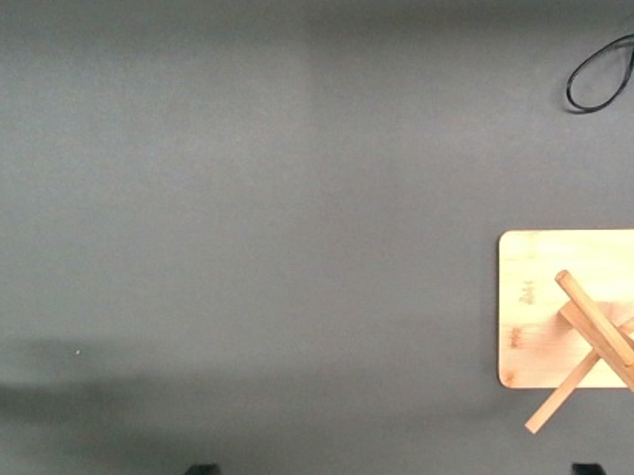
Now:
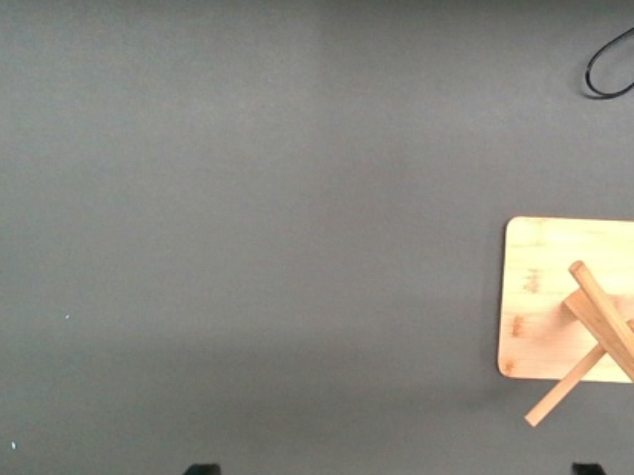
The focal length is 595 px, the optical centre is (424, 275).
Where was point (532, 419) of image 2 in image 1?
[532, 426]
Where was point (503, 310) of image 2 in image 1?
[500, 322]
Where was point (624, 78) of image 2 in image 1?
[603, 93]
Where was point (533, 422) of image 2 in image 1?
[533, 429]
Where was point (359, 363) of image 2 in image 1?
[363, 382]
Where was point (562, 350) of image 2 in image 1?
[561, 358]
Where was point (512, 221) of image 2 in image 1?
[504, 235]
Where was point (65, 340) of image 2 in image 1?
[76, 375]
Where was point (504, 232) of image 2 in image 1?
[497, 246]
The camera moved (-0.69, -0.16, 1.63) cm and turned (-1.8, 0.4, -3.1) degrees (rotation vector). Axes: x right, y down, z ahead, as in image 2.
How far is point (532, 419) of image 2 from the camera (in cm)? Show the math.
Match in image 1: (532, 426)
Lens distortion: small
With the camera's turn undone = (532, 426) rotated by (1.8, -0.4, 3.1) degrees = (519, 412)
Shift in x = 519 - 532 = -13 px
Pixels from centre = 519 - 424 = 95 px
Depth = (focal length * move right - pixels from centre * move ahead) / shift = (595 * (-0.69) - 95 * 1.63) / (-13) = (-410.55 - 154.85) / (-13) = -565.4 / (-13) = 43.5 cm
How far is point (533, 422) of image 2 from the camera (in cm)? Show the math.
Match in image 1: (533, 429)
Lens distortion: small
With the camera's turn undone = (533, 429) rotated by (1.8, -0.4, 3.1) degrees = (520, 415)
Shift in x = 520 - 533 = -13 px
Pixels from centre = 520 - 424 = 96 px
Depth = (focal length * move right - pixels from centre * move ahead) / shift = (595 * (-0.69) - 96 * 1.63) / (-13) = (-410.55 - 156.48) / (-13) = -567.03 / (-13) = 43.6 cm
